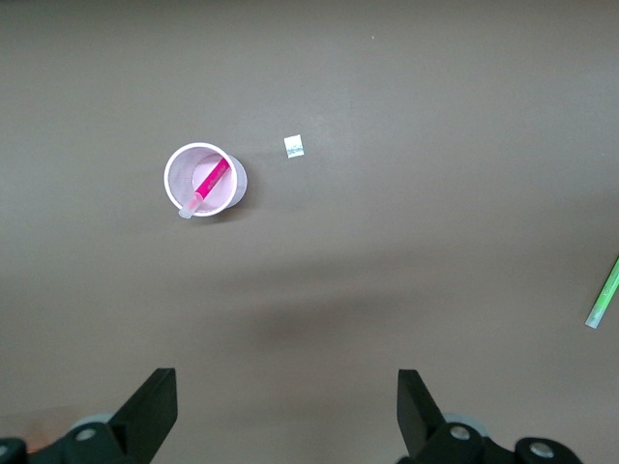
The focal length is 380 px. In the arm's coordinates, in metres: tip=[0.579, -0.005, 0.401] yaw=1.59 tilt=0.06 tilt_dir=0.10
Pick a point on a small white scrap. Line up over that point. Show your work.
Small white scrap: at (293, 144)
Spot straight below the gripper: (304, 238)
Offset right in the picture: about -0.012 m
Offset up in the picture: about 0.138 m
Picture right, in the arm's axes = (cos(yaw), sin(yaw)) = (cos(1.59), sin(1.59)) = (-0.019, 1.000)
Picture up, in the arm's axes = (-sin(yaw), cos(yaw)) = (-1.000, -0.019)
Move = offset right * picture right + offset up * picture up = -0.012 * (-0.019, 1.000) + 0.138 * (-1.000, -0.019) = (-0.138, -0.015) m
New position = tip + move = (0.579, -0.005) + (-0.138, -0.015) = (0.441, -0.020) m
Length of the move = sqrt((-0.138)^2 + (-0.015)^2) = 0.139 m
Already lined up (within 0.02 m)? 0.139 >= 0.02, so no
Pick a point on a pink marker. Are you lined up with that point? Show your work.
Pink marker: at (203, 190)
Spot straight below the gripper: (304, 238)
Offset right in the picture: about -0.123 m
Offset up in the picture: about 0.076 m
Picture right, in the arm's axes = (cos(yaw), sin(yaw)) = (cos(1.59), sin(1.59)) = (-0.019, 1.000)
Picture up, in the arm's axes = (-sin(yaw), cos(yaw)) = (-1.000, -0.019)
Move = offset right * picture right + offset up * picture up = -0.123 * (-0.019, 1.000) + 0.076 * (-1.000, -0.019) = (-0.074, -0.124) m
New position = tip + move = (0.579, -0.005) + (-0.074, -0.124) = (0.505, -0.129) m
Length of the move = sqrt((-0.074)^2 + (-0.124)^2) = 0.144 m
Lined up (within 0.02 m)? 0.144 >= 0.02, so no
